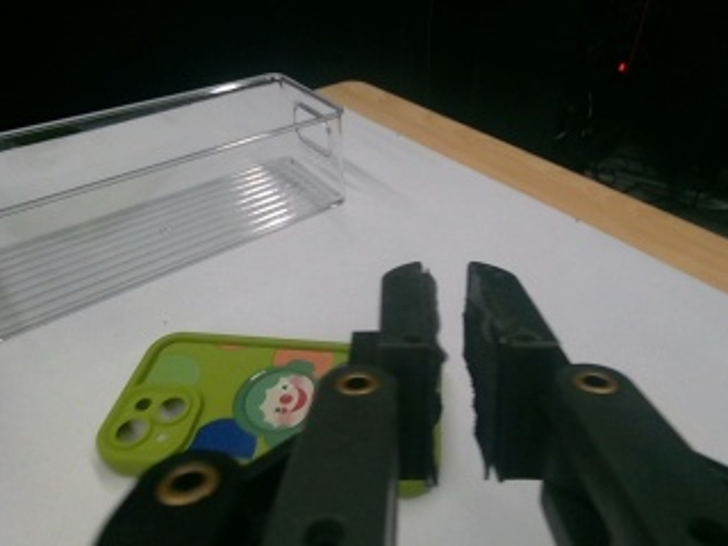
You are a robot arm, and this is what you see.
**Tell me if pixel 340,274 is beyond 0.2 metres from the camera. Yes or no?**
Yes

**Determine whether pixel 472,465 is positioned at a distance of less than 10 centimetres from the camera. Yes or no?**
No

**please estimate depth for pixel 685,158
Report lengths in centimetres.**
146.9 centimetres

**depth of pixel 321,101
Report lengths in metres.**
0.355 metres

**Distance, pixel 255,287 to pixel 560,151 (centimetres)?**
154.5 centimetres

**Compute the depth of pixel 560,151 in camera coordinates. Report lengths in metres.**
1.614 metres

